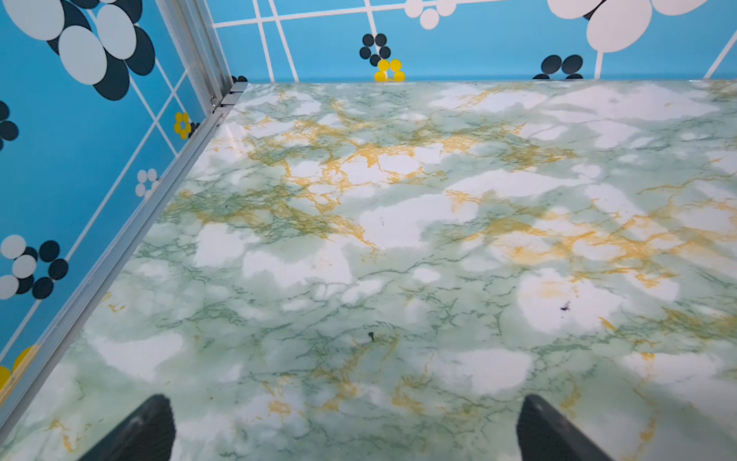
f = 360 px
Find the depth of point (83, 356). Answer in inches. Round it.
Approximately 9 in.
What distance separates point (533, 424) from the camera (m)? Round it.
0.09 m or so.
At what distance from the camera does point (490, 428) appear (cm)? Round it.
Approximately 20 cm.
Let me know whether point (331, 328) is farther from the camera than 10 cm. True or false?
True
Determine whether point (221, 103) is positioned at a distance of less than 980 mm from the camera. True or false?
True
